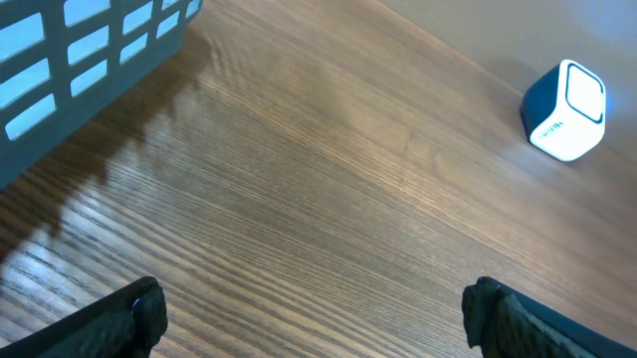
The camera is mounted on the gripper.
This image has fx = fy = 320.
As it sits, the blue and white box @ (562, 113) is 86 millimeters tall.
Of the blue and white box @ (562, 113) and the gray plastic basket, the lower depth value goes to the gray plastic basket.
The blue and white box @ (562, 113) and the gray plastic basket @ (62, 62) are 538 millimeters apart.
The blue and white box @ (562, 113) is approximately 143 millimeters in width.
